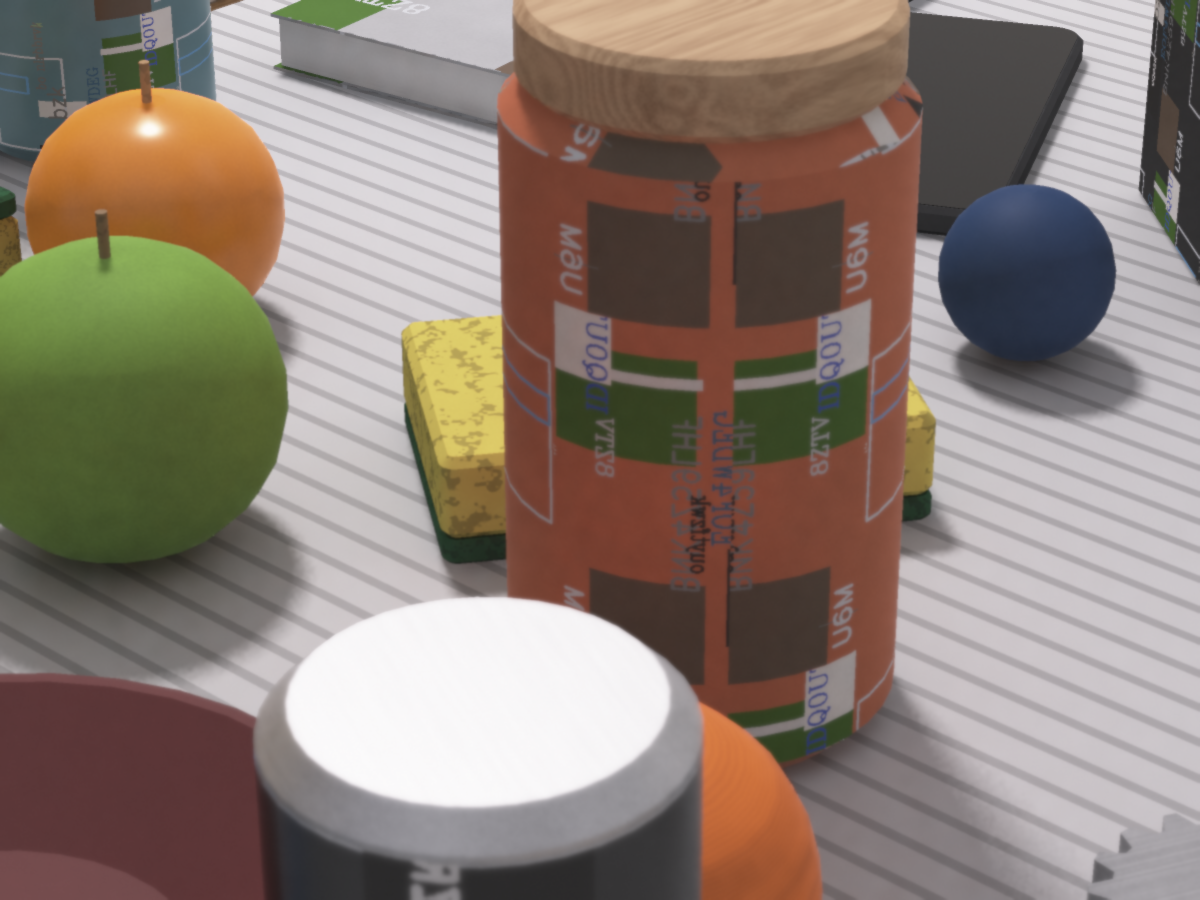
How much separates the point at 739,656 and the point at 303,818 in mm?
223

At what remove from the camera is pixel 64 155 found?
0.716 metres

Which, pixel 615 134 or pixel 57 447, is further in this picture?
pixel 57 447

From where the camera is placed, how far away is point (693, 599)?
54.5 cm

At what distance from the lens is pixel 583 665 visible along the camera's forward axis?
356 millimetres

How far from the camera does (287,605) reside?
0.628m

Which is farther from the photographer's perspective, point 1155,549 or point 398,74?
point 398,74

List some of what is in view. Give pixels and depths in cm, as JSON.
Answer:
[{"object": "jar", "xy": [714, 340], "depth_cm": 52.0}]

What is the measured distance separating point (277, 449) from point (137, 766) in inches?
4.18

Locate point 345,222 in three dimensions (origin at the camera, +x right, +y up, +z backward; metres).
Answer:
(-0.069, 0.061, -0.805)

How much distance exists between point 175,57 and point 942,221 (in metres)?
0.219

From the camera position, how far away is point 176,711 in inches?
21.84

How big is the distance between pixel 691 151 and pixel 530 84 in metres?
0.034

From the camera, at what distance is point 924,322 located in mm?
748

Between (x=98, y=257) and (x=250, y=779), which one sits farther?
(x=98, y=257)

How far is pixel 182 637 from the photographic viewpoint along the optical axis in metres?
0.617

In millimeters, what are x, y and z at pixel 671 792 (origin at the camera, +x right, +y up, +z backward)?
(8, -39, -340)

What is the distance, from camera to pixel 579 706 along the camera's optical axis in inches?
13.70
